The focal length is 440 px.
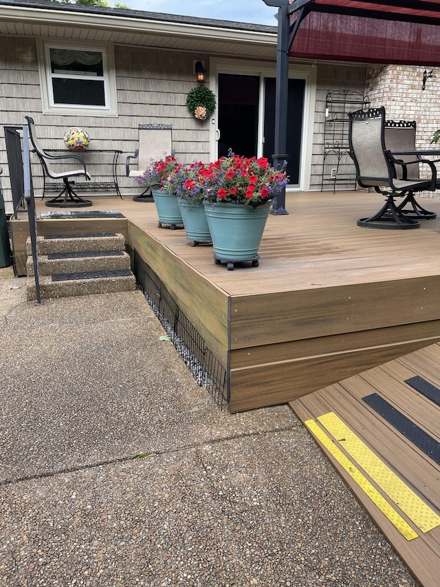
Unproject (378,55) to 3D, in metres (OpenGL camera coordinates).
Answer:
(1.77, 2.65, -4.92)

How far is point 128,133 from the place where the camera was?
6418mm

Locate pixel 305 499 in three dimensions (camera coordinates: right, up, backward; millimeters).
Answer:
(278, -670, -1431)

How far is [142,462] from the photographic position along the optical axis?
1.60 meters

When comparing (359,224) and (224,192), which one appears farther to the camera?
(359,224)

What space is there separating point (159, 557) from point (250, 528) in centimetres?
28

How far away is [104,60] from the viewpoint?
610cm

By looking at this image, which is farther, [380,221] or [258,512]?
[380,221]

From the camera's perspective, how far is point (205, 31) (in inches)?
223

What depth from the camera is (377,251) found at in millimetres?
2652

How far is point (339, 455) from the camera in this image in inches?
63.3

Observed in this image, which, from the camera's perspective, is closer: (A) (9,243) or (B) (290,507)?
(B) (290,507)

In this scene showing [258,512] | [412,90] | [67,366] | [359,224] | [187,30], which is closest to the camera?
[258,512]

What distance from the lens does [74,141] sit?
586 centimetres

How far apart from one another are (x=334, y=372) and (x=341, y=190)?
6.21 m

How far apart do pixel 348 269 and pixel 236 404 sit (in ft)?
2.90

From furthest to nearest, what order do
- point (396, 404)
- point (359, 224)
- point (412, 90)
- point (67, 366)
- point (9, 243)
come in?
point (412, 90), point (9, 243), point (359, 224), point (67, 366), point (396, 404)

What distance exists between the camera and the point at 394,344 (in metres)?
2.10

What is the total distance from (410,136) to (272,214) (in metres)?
1.73

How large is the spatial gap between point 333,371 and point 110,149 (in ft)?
17.8

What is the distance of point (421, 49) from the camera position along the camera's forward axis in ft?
15.9

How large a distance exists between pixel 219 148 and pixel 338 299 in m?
6.04

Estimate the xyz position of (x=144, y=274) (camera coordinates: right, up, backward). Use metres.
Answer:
(-0.66, 0.17, -3.81)
